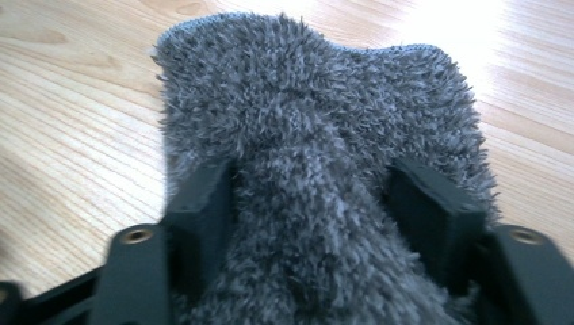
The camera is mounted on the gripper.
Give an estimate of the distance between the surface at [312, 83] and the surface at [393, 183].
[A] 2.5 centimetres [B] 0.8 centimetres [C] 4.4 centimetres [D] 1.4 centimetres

[C]

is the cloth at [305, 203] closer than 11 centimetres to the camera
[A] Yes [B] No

[A]

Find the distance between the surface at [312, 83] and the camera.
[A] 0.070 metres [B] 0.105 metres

[B]

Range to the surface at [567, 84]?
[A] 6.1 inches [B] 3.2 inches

[A]

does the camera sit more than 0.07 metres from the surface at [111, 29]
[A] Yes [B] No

[A]

